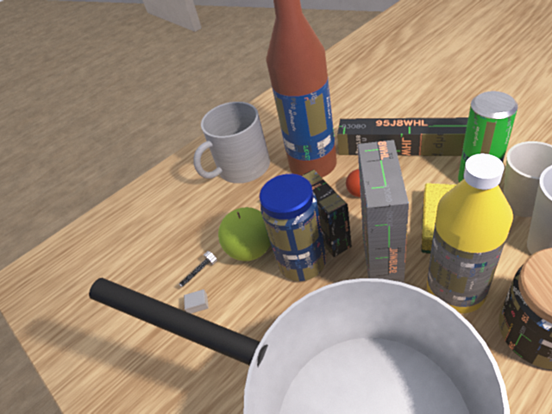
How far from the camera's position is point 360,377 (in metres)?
0.451

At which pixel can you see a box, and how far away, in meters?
[383,210], 0.398 meters

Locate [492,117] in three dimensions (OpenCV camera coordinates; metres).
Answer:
(0.252, -0.104, 0.494)

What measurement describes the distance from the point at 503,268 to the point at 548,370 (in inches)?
4.85

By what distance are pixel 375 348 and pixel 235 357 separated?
0.170 metres

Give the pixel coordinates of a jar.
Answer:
[293,226]

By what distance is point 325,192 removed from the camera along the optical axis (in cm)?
52.4

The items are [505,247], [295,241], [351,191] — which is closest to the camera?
[295,241]

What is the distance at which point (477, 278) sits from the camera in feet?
1.395

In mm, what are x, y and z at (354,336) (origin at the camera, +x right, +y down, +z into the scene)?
(86, 143, 475)

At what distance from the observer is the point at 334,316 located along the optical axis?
17.29 inches

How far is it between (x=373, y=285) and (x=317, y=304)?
0.180ft

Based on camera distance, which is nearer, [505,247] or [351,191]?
[505,247]

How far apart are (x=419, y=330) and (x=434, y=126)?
1.088 feet

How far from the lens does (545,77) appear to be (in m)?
0.731

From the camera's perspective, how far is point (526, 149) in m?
0.532

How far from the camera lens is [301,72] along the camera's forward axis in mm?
533

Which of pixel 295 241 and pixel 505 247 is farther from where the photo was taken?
pixel 505 247

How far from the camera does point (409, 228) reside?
57.1cm
